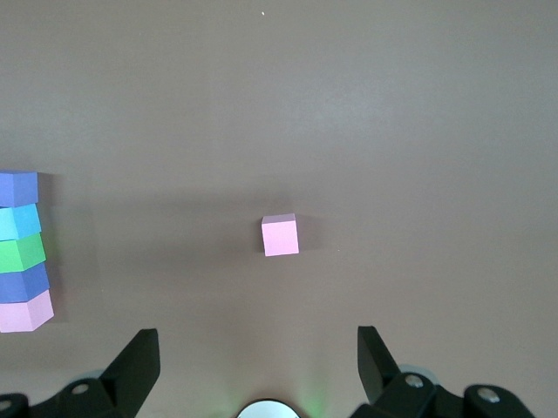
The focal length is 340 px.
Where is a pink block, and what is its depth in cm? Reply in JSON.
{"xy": [280, 226], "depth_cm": 59.3}
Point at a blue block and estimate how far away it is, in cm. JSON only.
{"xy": [20, 286], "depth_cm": 62.7}
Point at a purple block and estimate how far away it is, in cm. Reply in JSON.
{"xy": [18, 185], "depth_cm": 60.3}
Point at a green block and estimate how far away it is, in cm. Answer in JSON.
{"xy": [20, 254], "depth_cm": 61.4}
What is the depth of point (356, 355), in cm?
70.2
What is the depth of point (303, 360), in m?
0.71
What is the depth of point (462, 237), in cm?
64.6
